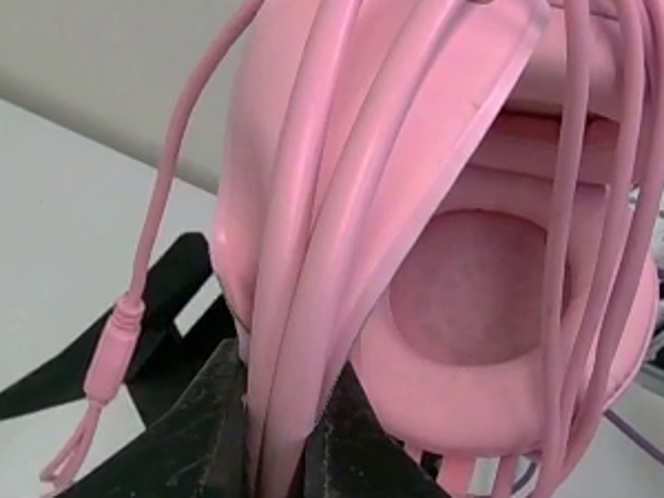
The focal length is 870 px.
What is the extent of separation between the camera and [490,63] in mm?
118

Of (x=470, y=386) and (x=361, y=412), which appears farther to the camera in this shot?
(x=470, y=386)

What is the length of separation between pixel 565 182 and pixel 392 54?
0.082 meters

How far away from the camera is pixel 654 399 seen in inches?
40.22

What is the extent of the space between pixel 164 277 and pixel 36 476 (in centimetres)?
36.4

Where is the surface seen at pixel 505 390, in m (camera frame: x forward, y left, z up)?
(0.211, -0.042, -0.034)

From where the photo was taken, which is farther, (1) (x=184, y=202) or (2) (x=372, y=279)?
(1) (x=184, y=202)

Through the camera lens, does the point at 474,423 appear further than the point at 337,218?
Yes

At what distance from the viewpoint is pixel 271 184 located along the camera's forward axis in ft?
0.365

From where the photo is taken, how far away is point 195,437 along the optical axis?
0.097m

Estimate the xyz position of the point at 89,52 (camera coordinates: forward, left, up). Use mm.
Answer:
(880, 245, 199)

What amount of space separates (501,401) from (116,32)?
29.06 inches

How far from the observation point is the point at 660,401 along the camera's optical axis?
3.361ft

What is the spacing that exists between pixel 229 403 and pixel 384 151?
3.7cm

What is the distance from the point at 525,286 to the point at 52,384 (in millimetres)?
252

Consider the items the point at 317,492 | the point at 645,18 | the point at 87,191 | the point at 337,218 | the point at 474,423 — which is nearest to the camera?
the point at 317,492

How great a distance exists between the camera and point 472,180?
0.196 meters

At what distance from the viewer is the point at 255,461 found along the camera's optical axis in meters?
0.106

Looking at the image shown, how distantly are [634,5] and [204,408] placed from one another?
0.328ft

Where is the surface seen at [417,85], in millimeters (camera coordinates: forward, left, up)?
(111, -11, 21)

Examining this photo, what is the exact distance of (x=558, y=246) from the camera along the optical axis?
0.637ft

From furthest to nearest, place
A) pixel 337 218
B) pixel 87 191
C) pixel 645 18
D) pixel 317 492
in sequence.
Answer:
pixel 87 191 > pixel 645 18 > pixel 337 218 > pixel 317 492

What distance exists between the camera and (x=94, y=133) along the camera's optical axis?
3.117 ft
